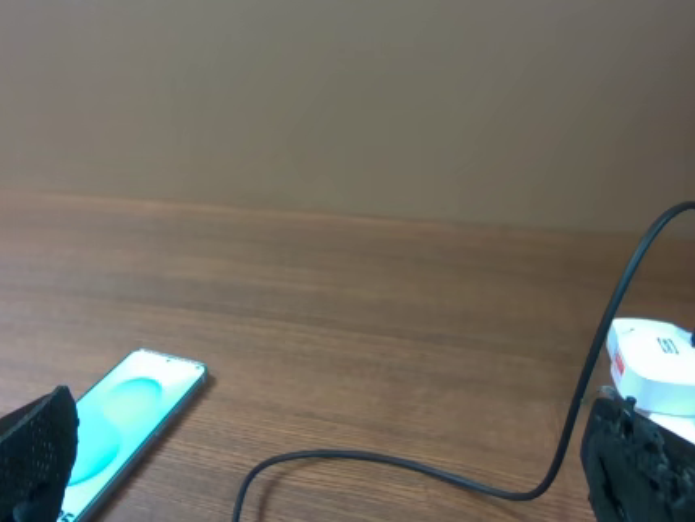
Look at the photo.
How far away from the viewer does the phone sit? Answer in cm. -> 35.2 centimeters
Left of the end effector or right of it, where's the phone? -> Left
